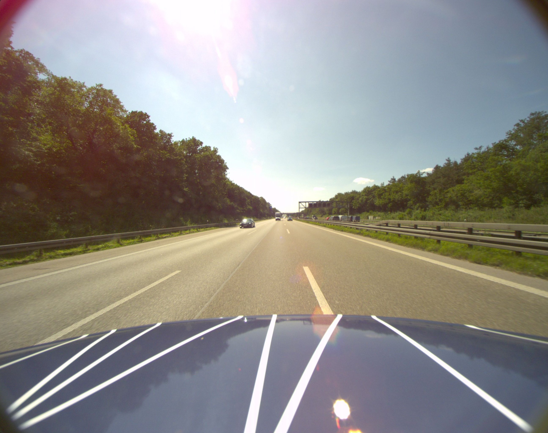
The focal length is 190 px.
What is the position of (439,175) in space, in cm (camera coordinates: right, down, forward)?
(3971, -1041, 4655)

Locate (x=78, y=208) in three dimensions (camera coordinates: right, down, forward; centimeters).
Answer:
(-1671, -90, 1635)

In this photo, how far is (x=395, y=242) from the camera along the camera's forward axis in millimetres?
9651

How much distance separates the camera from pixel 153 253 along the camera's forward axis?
9.83 meters

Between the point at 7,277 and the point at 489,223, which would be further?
the point at 489,223

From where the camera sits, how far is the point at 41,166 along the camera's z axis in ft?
51.3

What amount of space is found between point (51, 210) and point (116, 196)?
722cm

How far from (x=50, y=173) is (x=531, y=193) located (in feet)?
185

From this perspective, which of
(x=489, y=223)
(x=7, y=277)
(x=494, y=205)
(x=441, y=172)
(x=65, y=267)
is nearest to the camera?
(x=7, y=277)

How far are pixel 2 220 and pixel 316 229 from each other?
23.3 m

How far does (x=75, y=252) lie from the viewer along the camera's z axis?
9.92 m

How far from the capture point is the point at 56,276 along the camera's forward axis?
20.0 ft

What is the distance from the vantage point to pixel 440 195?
40.3 metres

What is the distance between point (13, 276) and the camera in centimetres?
634

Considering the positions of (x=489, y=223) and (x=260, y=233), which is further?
(x=489, y=223)

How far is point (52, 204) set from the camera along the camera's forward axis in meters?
14.5

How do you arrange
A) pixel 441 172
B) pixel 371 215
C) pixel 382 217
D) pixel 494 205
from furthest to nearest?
pixel 371 215, pixel 382 217, pixel 441 172, pixel 494 205

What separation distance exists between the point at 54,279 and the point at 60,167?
18.0m

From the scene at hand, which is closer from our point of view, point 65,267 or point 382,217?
point 65,267

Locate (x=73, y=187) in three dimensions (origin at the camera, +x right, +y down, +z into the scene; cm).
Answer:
(-1704, -261, 1622)

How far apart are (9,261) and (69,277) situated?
6.94 m

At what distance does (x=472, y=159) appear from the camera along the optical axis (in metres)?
42.2

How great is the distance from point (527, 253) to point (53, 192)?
27.7m
